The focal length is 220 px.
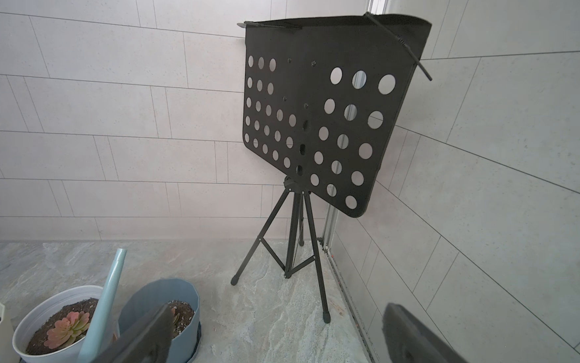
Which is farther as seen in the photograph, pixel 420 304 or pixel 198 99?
pixel 198 99

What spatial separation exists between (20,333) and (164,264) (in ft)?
1.00

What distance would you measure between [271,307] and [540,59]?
24.33 inches

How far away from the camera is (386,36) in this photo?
11.43 inches

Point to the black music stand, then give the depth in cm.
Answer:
[322, 114], 40.0 cm

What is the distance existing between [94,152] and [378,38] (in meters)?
0.74

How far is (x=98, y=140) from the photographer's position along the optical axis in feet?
1.94

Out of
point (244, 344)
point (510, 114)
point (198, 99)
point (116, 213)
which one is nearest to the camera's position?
point (510, 114)

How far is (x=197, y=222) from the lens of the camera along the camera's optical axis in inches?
29.09

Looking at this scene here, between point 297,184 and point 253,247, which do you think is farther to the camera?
point 253,247

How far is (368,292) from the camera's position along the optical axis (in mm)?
588

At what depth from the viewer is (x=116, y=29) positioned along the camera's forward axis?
20.13 inches

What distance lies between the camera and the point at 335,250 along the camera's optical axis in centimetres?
79.3

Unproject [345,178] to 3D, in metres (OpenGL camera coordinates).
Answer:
(0.093, 0.004, -0.384)

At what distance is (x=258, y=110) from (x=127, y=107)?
14.16 inches

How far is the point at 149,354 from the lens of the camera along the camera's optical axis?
0.236 feet

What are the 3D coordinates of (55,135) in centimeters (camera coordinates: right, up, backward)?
(-63.9, 11.9, -56.6)

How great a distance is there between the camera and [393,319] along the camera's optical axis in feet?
0.28
